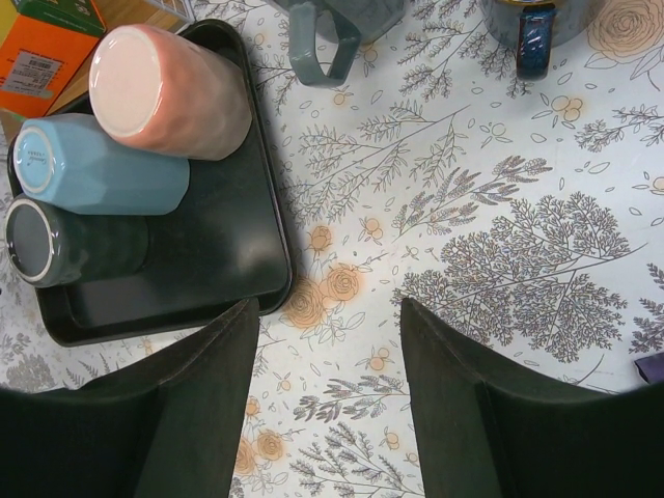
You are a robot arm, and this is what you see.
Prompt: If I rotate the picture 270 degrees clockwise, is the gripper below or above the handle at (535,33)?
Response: Below.

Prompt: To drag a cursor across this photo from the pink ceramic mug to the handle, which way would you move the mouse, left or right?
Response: Right.

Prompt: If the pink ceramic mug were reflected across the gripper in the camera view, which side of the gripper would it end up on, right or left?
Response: Right.

